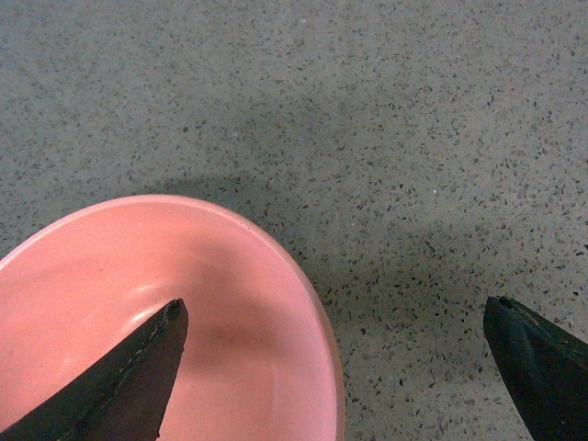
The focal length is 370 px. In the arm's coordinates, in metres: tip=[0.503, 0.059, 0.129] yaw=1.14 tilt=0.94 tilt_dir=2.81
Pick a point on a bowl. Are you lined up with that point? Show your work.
Bowl: pixel (260, 377)
Going straight down, the gripper lands at: (323, 309)
Gap right in the picture ~ -0.029 m
Gap up in the picture ~ -0.018 m
Picture right, in the arm's axes = (cos(yaw), sin(yaw)) = (cos(1.14), sin(1.14)) = (0.418, 0.909)
Picture up, in the arm's axes = (-sin(yaw), cos(yaw)) = (-0.909, 0.418)
Move = gap right * picture right + gap up * picture up = -0.029 * (0.418, 0.909) + (-0.018) * (-0.909, 0.418) = (0.004, -0.034) m
Target = tip + move = (0.503, 0.059) + (0.004, -0.034) = (0.507, 0.025) m
Distance to move = sqrt(0.004**2 + (-0.034)**2) = 0.034 m
Lined up (within 0.02 m)? 0.034 >= 0.02, so no
